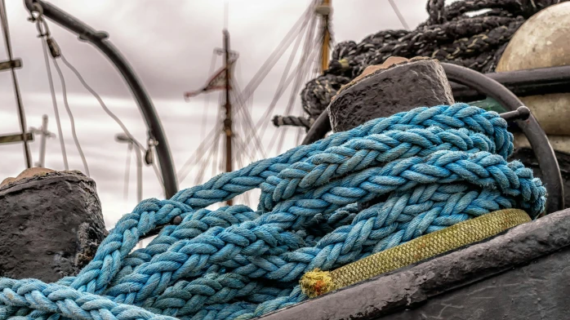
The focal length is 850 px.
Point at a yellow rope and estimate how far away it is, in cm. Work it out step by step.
Position in the image: (412, 251)
Opposite edges: (301, 289), (527, 214)
Apparent size = √((527 − 301)² + (289 − 214)²) = 238 px
Actual size ≈ 43.3 cm
Depth = focal length × actual size ÷ apparent size = 850 × 43.3 ÷ 238 = 154.6 cm
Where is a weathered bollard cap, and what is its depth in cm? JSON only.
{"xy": [37, 226], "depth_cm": 163.5}
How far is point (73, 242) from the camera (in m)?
1.657
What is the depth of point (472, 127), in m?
1.632
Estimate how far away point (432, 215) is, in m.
1.564
